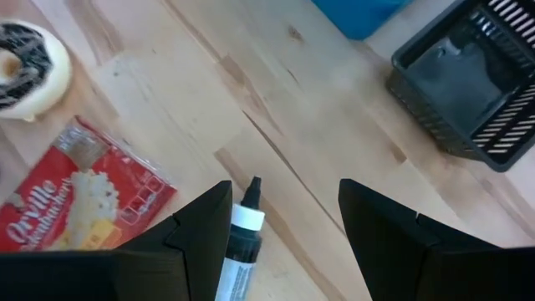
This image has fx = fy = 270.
(1) If the image is cropped to the columns between its left edge and the red food packet at [86, 201]'s center, is the small dark bottle at [244, 246]'s center inside the crop?
(A) yes (B) no
Solution: B
(2) Would moving the small dark bottle at [244, 246] rightward in the camera view bring it horizontally closer to the red food packet at [86, 201]?
(A) yes (B) no
Solution: B
